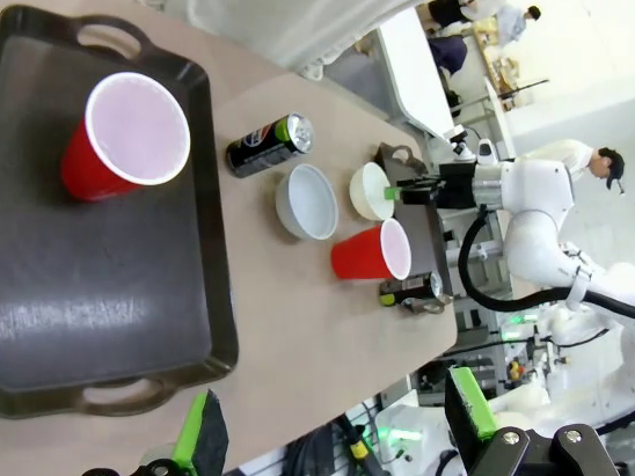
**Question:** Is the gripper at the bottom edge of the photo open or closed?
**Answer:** The gripper is open, with its two fingers spread well apart.

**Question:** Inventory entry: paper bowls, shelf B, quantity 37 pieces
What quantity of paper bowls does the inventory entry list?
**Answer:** The entry lists 37 pieces.

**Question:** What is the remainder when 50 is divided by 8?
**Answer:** The remainder is 2.

**Question:** Is distance camera to the surface at (402,70) smaller than 2.1 meters?
**Answer:** yep

**Question:** How much is the distance from the red cup near (128,136) to the surface at (568,107)? Tell me briefly.
**Answer:** Around 4.18 meters.

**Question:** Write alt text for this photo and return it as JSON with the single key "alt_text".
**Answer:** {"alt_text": "Wrist-camera view of a tabletop with a tray, cups, bowls and cans, with a white robot arm reaching in from the right."}

**Question:** Identify whichever of the surface at (101,36) and the surface at (568,107) lies farther from the camera. Answer in a sentence.
**Answer:** It would be the surface at (568,107).

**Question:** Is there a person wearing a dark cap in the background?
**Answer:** Yes, there is.

